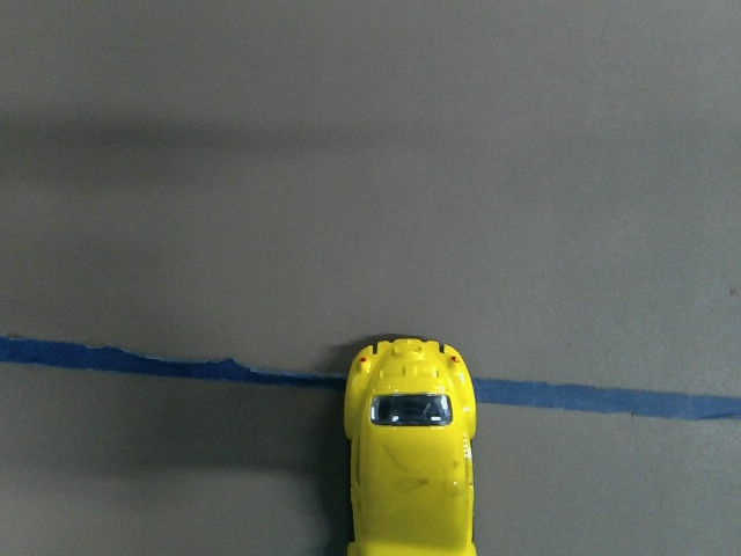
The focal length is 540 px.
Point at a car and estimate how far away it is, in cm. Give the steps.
Position in the image: (410, 399)
Opposite edges: (351, 447), (470, 447)
Size in the image = 470 - 351 = 119 px
True size ~ 3.9 cm
Depth = focal length * true size / size in the image = 540 * 3.9 / 119 = 17.7 cm
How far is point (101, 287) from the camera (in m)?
0.211
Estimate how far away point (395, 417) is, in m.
0.170
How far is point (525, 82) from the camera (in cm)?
20.8
